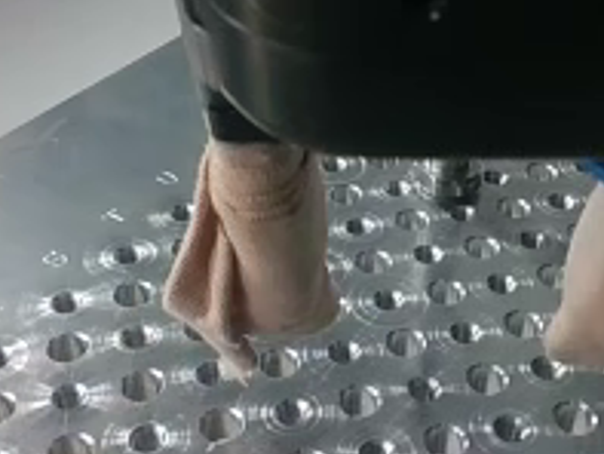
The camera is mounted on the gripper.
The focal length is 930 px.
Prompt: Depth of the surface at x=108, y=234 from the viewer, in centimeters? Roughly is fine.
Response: 24

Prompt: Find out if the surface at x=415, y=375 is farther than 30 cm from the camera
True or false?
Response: False

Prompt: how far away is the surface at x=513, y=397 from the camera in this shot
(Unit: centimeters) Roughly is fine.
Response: 19

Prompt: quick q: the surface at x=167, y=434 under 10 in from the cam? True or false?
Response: True

